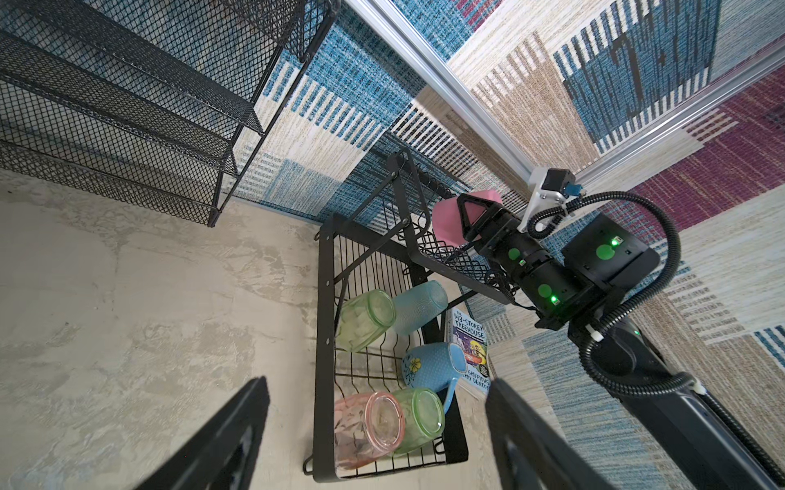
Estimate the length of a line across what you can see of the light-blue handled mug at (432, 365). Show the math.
Real span ≈ 10.6 cm
Endpoints: (409, 349), (457, 382)
Span in the image = √((457 − 409)² + (382 − 349)²) = 58 px
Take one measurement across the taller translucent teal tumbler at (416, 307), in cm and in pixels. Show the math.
Real span ≈ 7.2 cm
Endpoints: (407, 290), (425, 323)
Span in the image = √((425 − 407)² + (323 − 290)²) = 38 px
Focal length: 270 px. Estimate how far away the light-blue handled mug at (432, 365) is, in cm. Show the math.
Distance from the camera = focal length × real span ÷ span in the image = 270 × 10.6 ÷ 58 = 49.3 cm
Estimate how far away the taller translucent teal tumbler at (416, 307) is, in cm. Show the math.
Distance from the camera = focal length × real span ÷ span in the image = 270 × 7.2 ÷ 38 = 51.2 cm
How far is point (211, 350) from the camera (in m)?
0.364
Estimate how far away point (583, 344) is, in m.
0.294
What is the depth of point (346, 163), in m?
0.550
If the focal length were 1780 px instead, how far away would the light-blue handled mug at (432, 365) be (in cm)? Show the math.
Distance from the camera = focal length × real span ÷ span in the image = 1780 × 10.6 ÷ 58 = 325.3 cm
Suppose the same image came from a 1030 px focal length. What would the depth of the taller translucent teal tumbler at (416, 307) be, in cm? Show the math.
Distance from the camera = focal length × real span ÷ span in the image = 1030 × 7.2 ÷ 38 = 195.2 cm
